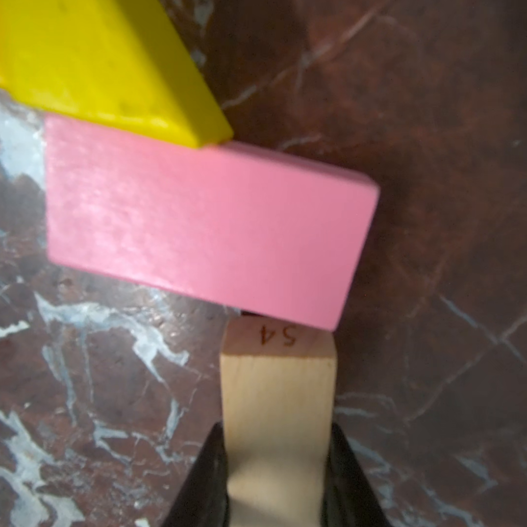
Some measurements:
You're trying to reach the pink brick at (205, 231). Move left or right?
Left, no doubt.
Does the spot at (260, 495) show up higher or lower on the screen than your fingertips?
The spot at (260, 495) is lower in the photo.
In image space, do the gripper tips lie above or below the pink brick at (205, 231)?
The gripper tips appear below the pink brick at (205, 231) in the photo.
